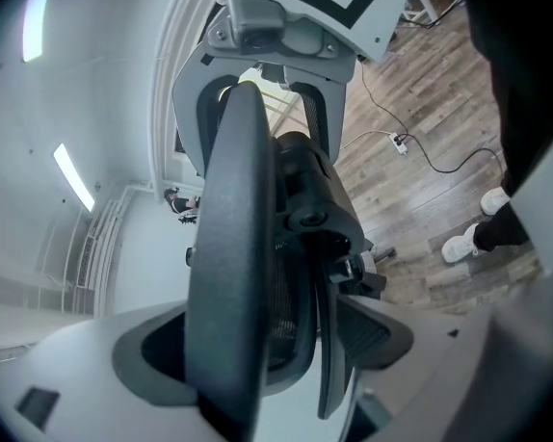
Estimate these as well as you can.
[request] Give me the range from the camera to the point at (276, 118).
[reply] 2.49 meters.
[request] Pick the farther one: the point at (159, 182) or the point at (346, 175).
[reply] The point at (159, 182).
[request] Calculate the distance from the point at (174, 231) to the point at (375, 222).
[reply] 3.68 meters.
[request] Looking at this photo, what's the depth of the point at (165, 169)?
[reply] 2.79 meters.
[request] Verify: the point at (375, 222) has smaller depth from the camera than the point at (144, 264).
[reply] Yes.
